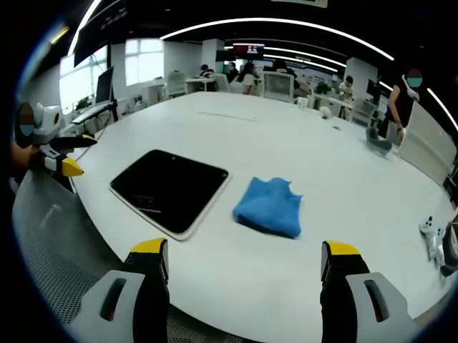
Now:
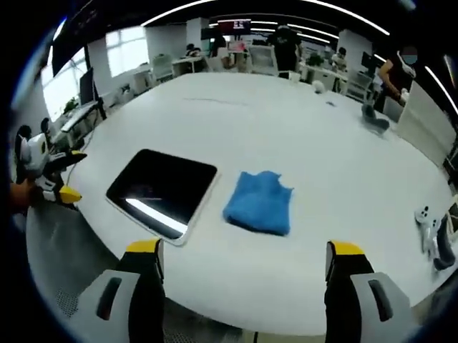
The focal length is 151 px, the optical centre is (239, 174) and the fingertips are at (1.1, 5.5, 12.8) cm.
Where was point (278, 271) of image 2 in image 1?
[287, 274]
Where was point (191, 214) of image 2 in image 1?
[199, 211]
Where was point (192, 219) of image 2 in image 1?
[200, 216]
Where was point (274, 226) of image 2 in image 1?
[285, 227]
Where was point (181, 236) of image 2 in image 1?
[186, 231]
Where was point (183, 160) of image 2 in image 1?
[194, 162]
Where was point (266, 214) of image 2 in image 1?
[277, 216]
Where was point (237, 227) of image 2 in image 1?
[246, 227]
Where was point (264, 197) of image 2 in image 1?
[275, 200]
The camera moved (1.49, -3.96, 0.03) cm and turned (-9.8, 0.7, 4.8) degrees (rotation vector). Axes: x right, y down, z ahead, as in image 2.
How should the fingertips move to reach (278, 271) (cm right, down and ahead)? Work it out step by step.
Match in image 1: (287, 274)
Lens distortion: noticeable, but triangulation still works here
With the camera's turn undone = (287, 274) rotated by (9.8, -0.7, -4.8) degrees = (287, 236)
Disparity in y = 236 - 271 = -35 px
Pixels from centre = 236 - 174 = 62 px
Depth = (focal length × move down - pixels from centre × move ahead) / disparity = (151 × (-3.96) - 62 × 0.03) / (-35) = (-597.96 - 1.86) / (-35) = -599.82 / (-35) = 17.1 cm
Right of the camera ≈ 5.3 cm
Down from the camera ≈ 13.2 cm
From the fingertips = (right, down, depth) - fingertips = (5.3, 13.2, 17.1) - (1.1, 5.5, 12.8) = (4.2, 7.7, 4.3) cm
Is that point where the fingertips would close? no
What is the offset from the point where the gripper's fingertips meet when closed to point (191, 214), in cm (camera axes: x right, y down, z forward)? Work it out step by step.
Match in image 1: (199, 211)
Lens distortion: small
With the camera's turn undone = (199, 211) rotated by (9.8, -0.7, -4.8) degrees = (200, 188)
Disparity in y = 188 - 214 = -26 px
Pixels from centre = 188 - 174 = 14 px
Depth = (focal length × move down - pixels from centre × move ahead) / disparity = (151 × (-3.96) - 14 × 0.03) / (-26) = (-597.96 - 0.42) / (-26) = -598.38 / (-26) = 23.0 cm
Right of the camera ≈ -7.7 cm
Down from the camera ≈ 6.4 cm
From the fingertips = (right, down, depth) - fingertips = (-7.7, 6.4, 23.0) - (1.1, 5.5, 12.8) = (-8.8, 0.9, 10.2) cm
Is that point where the fingertips would close? no
